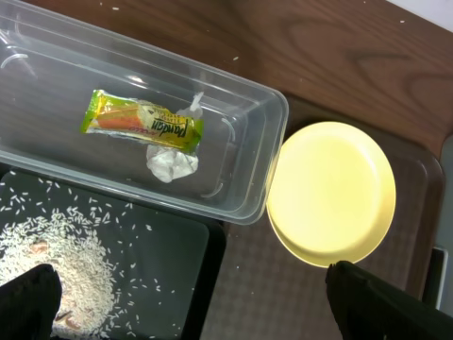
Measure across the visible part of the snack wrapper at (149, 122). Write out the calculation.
Actual size ~ 13.5 cm
Edge pixels: (87, 110), (201, 133)
Size in the image = sqrt((201 - 87)**2 + (133 - 110)**2) = 116 px
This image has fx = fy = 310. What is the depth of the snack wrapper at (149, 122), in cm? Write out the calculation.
Depth = focal length * actual size / size in the image = 310 * 13.5 / 116 = 36.1 cm
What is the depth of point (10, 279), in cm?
34.0
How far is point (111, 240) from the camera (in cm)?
36.2
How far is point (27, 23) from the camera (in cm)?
30.1
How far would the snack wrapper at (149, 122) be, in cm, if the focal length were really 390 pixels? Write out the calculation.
Depth = focal length * actual size / size in the image = 390 * 13.5 / 116 = 45.4 cm
